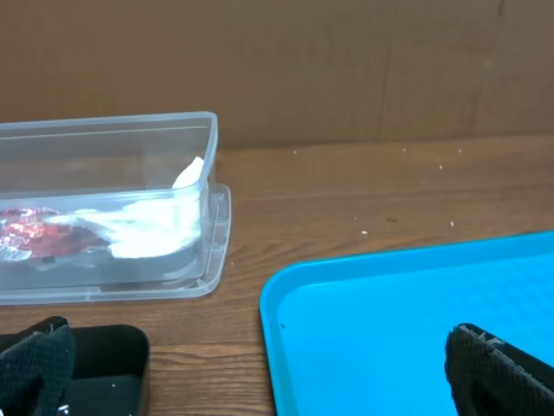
The black tray @ column 107, row 391 - right of the hand or not? (yes/no)
=> No.
From the camera, how far is the black tray @ column 107, row 391, in cm? Digits only.
=> 26.3
Vertical offset of the black tray @ column 107, row 391 w.r.t. gripper axis, end-effector frame. Use cm.
=> 15.9 down
